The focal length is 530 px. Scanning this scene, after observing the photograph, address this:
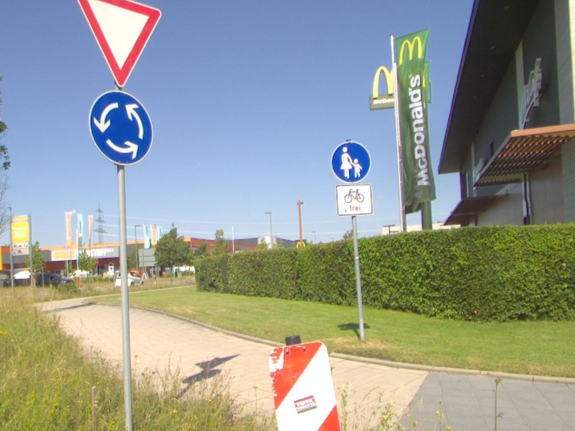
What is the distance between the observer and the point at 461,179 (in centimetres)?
5093

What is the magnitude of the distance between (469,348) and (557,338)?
1575 millimetres

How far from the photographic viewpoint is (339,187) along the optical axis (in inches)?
316

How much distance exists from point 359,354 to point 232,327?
10.9 feet

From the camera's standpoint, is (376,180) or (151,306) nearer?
(376,180)

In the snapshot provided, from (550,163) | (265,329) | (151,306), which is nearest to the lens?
(265,329)

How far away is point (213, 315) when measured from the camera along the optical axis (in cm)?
1209

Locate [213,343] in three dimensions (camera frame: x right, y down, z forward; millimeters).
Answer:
(-1221, 2028, 8590)

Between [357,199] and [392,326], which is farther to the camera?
[392,326]

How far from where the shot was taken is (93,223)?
73.2 metres

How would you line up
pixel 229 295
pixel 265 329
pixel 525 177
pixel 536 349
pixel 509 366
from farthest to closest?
pixel 525 177, pixel 229 295, pixel 265 329, pixel 536 349, pixel 509 366

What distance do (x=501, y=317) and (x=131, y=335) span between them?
6762mm

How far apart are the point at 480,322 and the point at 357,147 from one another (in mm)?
4301

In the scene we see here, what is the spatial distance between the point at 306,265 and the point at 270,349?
7774mm

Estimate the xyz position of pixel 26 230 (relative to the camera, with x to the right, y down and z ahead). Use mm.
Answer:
(-25380, 1221, 48713)

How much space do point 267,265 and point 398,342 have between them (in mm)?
9972

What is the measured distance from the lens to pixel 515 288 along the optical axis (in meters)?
10.1

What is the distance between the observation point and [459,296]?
10623mm

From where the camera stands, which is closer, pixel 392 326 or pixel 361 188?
pixel 361 188

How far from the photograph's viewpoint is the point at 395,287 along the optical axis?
12.1m

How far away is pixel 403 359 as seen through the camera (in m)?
6.97

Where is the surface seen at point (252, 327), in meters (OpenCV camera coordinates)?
(-0.67, 2.03, 9.94)

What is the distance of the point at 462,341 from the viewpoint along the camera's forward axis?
8.29 meters
